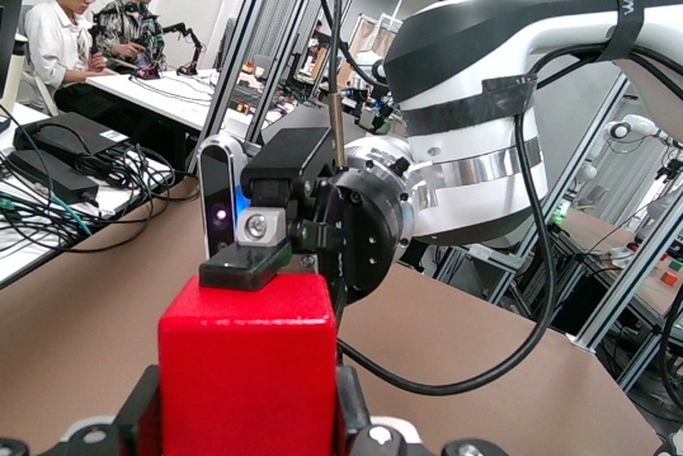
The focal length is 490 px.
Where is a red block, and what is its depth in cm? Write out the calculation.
Pixel: (246, 358)
Edges: (160, 378), (334, 378)
Apparent size = 334 - 160 = 174 px
Actual size: about 4.8 cm
Distance from the camera = focal length * actual size / apparent size = 490 * 4.8 / 174 = 13.5 cm
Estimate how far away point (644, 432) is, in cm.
104.2
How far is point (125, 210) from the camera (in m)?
1.055
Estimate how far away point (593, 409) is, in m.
1.045
